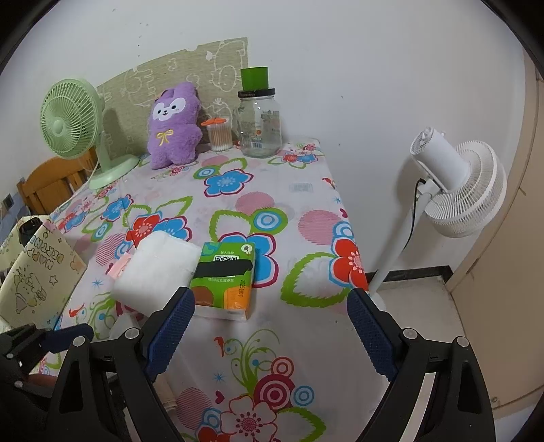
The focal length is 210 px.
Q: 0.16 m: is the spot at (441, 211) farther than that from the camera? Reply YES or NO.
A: YES
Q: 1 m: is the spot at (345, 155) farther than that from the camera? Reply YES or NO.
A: NO
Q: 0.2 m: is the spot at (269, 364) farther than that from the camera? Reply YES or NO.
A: NO
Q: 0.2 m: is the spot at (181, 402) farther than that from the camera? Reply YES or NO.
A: NO
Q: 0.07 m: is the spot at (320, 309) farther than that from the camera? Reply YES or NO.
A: YES
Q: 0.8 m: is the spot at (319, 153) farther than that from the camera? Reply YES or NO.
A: NO
